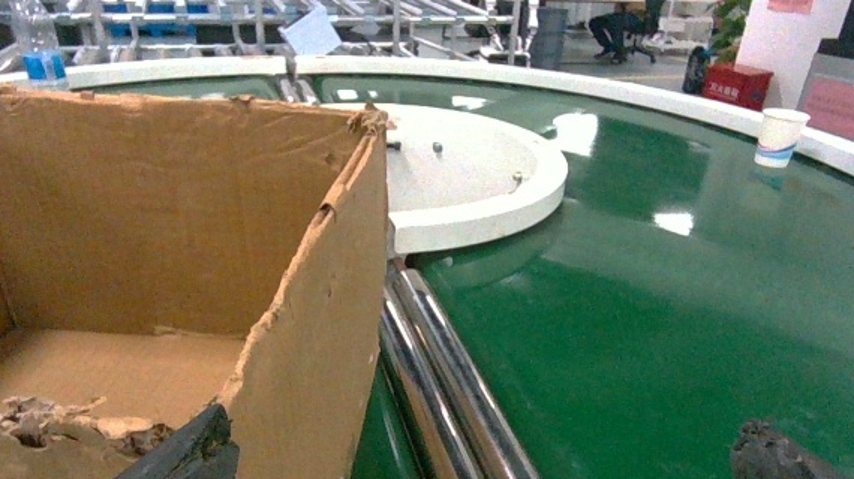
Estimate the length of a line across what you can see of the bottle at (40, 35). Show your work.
Actual span ≈ 6.4 cm
Endpoints: (18, 43), (54, 31)
Span in the image = √((54 − 18)² + (43 − 31)²) = 38 px
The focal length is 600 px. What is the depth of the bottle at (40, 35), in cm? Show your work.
Distance = focal length × actual span / span in the image = 600 × 6.4 / 38 = 101.1 cm
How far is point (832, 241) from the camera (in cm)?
78.0
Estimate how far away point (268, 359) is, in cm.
16.8
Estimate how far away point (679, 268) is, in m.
0.691
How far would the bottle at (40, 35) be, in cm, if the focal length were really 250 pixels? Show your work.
Distance = focal length × actual span / span in the image = 250 × 6.4 / 38 = 42.1 cm
